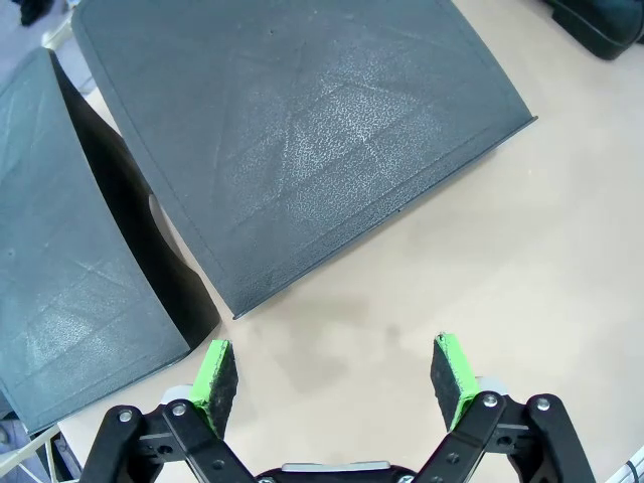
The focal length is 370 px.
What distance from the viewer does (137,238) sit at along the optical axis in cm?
20.7

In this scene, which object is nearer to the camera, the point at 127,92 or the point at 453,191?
the point at 127,92

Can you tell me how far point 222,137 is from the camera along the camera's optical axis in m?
0.19

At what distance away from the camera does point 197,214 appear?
19.2 cm

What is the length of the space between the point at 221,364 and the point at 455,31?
211 mm

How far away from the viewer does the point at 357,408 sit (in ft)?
0.78

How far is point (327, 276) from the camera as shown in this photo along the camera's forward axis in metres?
0.25

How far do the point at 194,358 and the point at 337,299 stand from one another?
0.395 ft

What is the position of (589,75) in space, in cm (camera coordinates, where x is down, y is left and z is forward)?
(-15.1, -23.9, 23.4)

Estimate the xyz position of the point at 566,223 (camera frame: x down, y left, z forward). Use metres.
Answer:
(-0.016, -0.183, 0.228)

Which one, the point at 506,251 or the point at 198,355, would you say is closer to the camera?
the point at 506,251

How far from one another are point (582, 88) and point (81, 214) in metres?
0.40

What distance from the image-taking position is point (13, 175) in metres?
0.19

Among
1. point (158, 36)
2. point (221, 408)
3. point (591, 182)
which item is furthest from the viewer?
point (591, 182)

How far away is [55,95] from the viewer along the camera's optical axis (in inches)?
7.14

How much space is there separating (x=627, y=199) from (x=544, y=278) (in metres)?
0.11

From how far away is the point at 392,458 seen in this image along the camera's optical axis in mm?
229

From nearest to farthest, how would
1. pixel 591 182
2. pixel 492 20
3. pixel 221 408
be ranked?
pixel 221 408 → pixel 591 182 → pixel 492 20

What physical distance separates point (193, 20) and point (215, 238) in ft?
0.44

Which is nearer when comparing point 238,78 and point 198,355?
point 238,78

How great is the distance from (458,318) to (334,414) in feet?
0.36

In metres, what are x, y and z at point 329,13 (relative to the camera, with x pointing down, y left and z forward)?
(-0.132, -0.005, 0.178)

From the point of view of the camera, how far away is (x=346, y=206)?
190 mm
